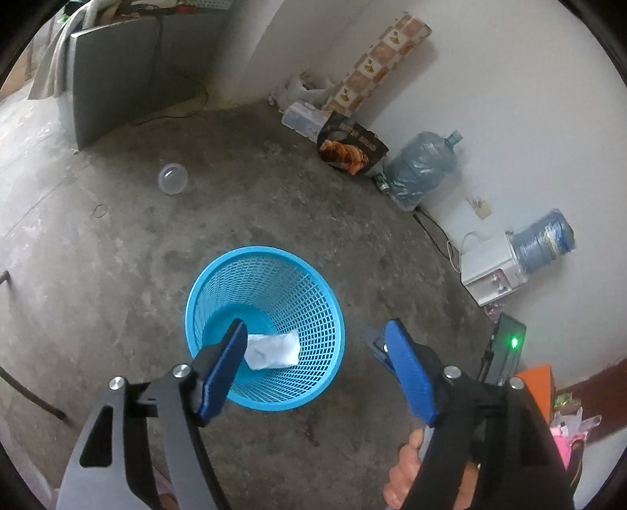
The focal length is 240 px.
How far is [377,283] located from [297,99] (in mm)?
892

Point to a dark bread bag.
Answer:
[348,147]

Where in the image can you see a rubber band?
(101,212)

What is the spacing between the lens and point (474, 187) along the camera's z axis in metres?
1.059

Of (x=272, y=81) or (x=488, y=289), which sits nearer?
(x=272, y=81)

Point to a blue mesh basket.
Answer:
[266,250]

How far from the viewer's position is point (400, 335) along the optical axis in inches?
3.83

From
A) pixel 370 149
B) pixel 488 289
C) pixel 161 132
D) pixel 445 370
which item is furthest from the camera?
pixel 488 289

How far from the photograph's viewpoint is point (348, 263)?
30.30 inches

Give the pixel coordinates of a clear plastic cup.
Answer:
(172, 179)

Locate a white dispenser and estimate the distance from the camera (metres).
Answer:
(493, 274), 1.045 metres

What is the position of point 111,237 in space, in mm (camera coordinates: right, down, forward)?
(-469, -66, 422)

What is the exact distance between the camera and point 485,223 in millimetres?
1140

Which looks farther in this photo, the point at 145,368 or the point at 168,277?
the point at 168,277

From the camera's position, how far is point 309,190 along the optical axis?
825mm

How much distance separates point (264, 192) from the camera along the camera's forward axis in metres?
0.716

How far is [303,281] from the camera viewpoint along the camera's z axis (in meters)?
0.425

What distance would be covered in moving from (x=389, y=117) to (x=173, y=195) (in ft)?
3.584

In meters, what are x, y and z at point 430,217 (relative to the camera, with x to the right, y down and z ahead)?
(0.697, -0.277, 1.286)

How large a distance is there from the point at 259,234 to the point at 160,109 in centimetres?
64.2

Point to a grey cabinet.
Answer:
[117,79]

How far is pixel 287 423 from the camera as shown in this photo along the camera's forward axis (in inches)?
18.30

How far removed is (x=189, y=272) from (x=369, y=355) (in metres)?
0.532
